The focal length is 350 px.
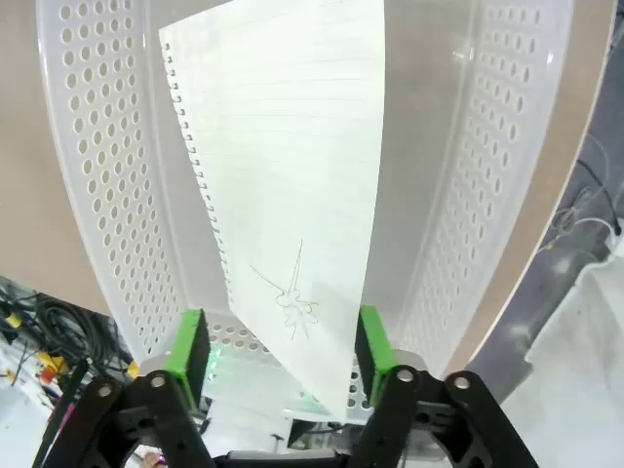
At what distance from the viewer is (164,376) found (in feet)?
0.316

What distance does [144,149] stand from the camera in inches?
8.17

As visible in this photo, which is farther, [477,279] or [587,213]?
[587,213]

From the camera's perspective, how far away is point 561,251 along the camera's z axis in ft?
3.864

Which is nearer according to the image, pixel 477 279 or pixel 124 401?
pixel 124 401

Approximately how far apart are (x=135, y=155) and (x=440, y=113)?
7.20 inches

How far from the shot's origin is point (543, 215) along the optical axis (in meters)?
0.201

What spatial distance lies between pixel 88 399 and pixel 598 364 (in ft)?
4.726

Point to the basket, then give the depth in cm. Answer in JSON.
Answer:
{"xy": [89, 194], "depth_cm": 16.4}

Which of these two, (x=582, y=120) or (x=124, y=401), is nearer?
(x=124, y=401)

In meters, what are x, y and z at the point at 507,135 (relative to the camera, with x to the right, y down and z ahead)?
(0.078, -0.043, 0.123)

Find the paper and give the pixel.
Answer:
(293, 145)

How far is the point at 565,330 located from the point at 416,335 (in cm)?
141.1

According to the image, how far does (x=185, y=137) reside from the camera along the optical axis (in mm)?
205

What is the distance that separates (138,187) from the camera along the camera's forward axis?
21.0 cm

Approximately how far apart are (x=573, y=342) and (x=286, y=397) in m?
1.397

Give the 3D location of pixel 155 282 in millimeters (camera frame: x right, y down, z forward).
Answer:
(-118, 30, 249)

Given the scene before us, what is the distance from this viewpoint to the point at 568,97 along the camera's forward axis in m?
0.155

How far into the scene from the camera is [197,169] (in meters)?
0.215
